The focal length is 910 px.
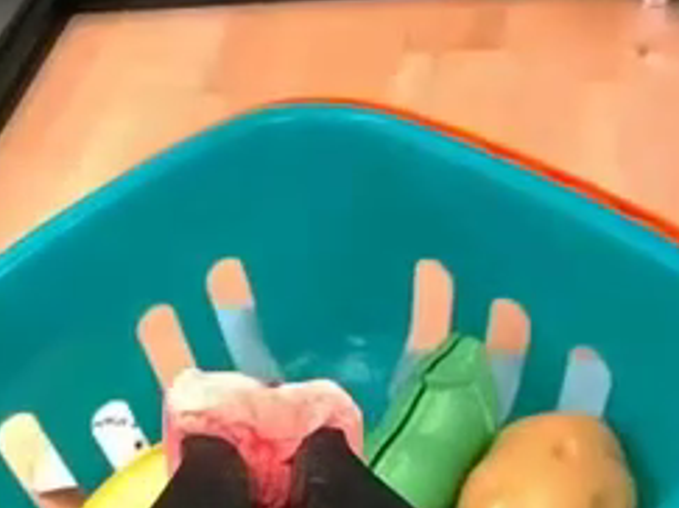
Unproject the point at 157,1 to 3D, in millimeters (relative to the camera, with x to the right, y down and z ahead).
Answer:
(-103, -141, 508)

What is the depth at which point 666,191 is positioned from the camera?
0.364m

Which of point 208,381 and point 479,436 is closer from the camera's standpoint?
point 208,381

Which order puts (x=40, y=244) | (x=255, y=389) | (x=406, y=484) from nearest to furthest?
(x=255, y=389)
(x=40, y=244)
(x=406, y=484)

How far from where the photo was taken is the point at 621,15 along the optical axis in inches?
17.73

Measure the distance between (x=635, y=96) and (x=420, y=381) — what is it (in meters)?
0.196

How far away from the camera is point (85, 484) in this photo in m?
0.266

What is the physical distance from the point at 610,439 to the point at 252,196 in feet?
0.383

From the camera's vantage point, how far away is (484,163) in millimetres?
249

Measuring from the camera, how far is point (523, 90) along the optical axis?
419 mm

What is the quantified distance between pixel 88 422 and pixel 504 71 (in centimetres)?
26.0

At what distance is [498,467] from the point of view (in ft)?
0.813

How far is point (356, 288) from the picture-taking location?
11.44 inches

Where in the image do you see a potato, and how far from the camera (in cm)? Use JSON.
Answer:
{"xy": [549, 501], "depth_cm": 23.5}

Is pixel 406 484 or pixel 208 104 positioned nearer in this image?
pixel 406 484

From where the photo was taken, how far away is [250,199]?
0.875 feet

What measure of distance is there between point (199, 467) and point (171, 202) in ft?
0.552

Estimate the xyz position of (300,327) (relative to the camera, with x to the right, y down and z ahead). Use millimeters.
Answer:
(-14, 24, 296)
